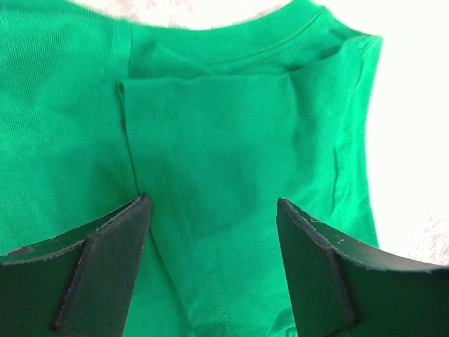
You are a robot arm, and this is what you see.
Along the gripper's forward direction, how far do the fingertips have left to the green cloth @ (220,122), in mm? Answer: 49 mm forward.
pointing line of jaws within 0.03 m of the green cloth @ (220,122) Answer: Yes.
